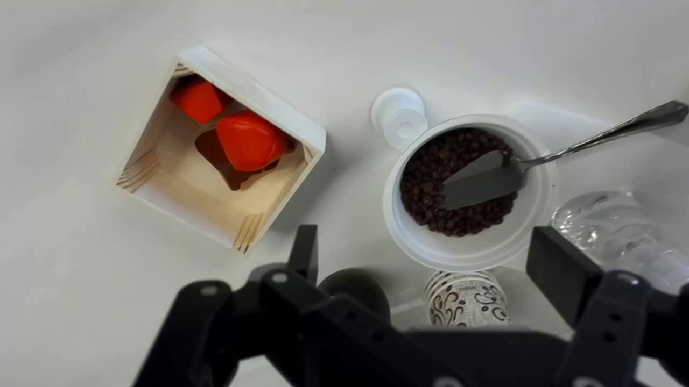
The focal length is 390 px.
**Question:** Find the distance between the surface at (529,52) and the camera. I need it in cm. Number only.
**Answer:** 35.6

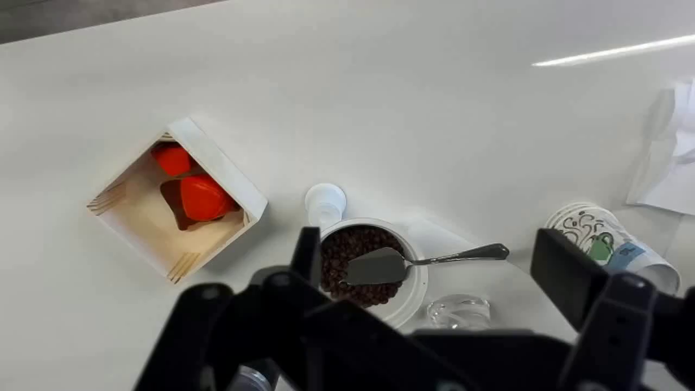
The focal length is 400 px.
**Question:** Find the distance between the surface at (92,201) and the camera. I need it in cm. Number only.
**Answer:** 42.4

